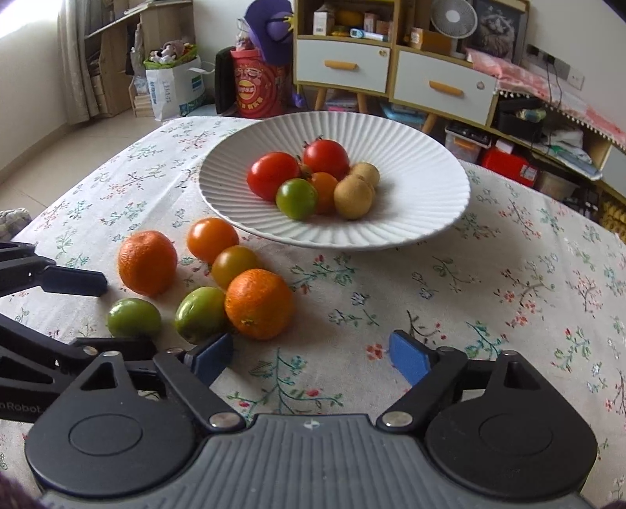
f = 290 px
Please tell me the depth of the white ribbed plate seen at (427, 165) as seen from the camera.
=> Roughly 23.5 cm from the viewpoint.
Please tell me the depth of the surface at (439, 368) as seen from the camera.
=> Roughly 7.7 cm from the viewpoint.
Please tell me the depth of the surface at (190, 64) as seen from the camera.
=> Roughly 118.2 cm from the viewpoint.
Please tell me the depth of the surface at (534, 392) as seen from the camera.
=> Roughly 5.3 cm from the viewpoint.
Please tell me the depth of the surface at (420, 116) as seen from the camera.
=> Roughly 101.1 cm from the viewpoint.
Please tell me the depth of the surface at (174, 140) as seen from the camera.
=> Roughly 35.4 cm from the viewpoint.
